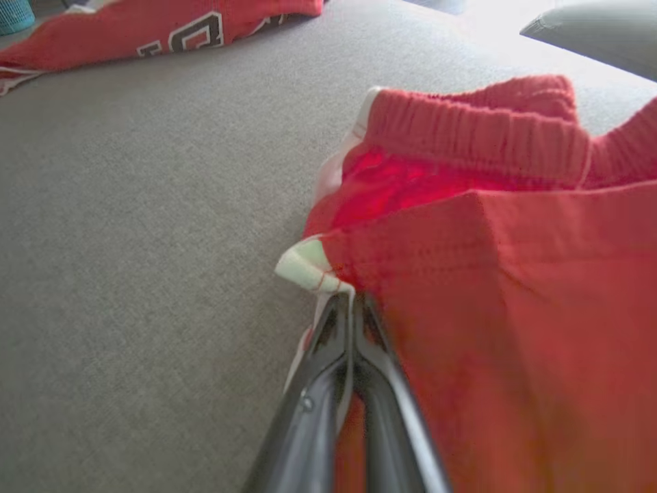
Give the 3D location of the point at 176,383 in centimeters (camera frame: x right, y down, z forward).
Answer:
(-5.1, 4.6, 11.5)

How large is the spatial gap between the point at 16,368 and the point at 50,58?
0.242 metres

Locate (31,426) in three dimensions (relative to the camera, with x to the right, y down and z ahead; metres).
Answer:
(-0.101, 0.061, 0.115)

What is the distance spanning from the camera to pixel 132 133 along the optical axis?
0.197 m

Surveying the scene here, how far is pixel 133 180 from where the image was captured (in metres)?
0.173

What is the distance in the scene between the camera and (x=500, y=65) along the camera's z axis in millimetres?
238

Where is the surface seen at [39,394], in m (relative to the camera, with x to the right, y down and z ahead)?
(-0.102, 0.052, 0.120)

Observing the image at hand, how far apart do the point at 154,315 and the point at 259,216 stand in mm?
57

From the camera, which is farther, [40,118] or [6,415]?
[40,118]

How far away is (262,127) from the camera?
19.3 centimetres

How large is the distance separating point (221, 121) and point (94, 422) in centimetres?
15.8

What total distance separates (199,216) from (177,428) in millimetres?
86

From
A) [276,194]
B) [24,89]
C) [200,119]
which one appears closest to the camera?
[276,194]

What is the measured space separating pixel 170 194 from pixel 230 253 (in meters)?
0.051

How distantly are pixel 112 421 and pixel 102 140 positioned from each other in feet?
0.511

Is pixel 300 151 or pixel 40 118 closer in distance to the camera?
pixel 300 151

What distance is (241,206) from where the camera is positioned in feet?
0.516

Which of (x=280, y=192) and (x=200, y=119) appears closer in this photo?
(x=280, y=192)

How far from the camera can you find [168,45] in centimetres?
24.6

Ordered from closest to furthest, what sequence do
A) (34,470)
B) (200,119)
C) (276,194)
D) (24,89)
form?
(34,470), (276,194), (200,119), (24,89)

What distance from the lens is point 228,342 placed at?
121mm

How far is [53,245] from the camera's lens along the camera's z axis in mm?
154

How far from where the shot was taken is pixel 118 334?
4.99 inches
